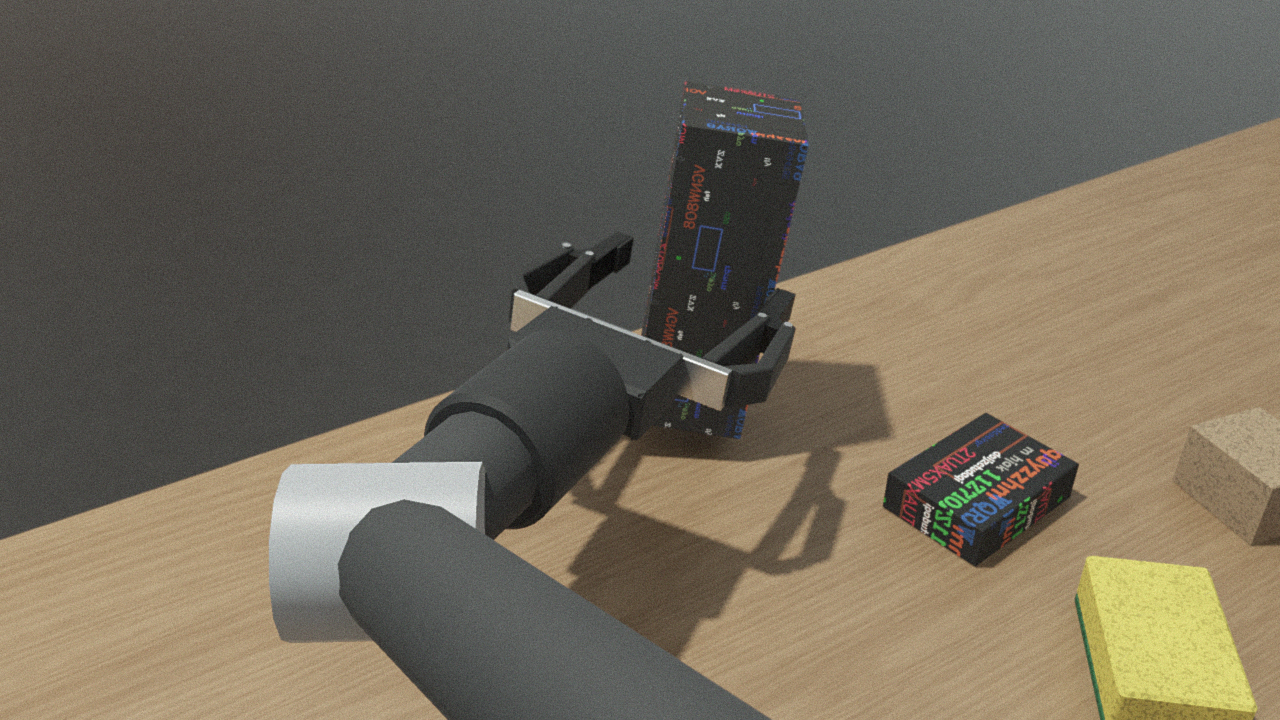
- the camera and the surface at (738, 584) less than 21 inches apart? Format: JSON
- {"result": false}
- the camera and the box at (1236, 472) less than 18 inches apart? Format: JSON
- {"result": false}
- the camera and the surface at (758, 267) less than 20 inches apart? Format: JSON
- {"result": false}
